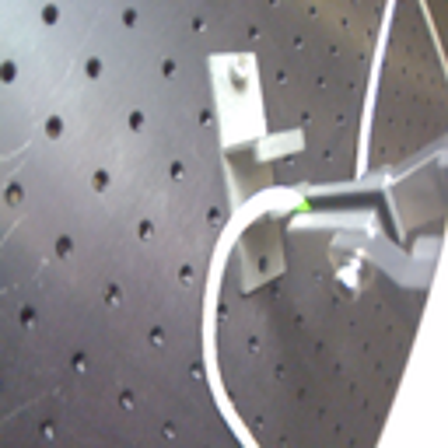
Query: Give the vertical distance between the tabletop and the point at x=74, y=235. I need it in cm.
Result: 0.0
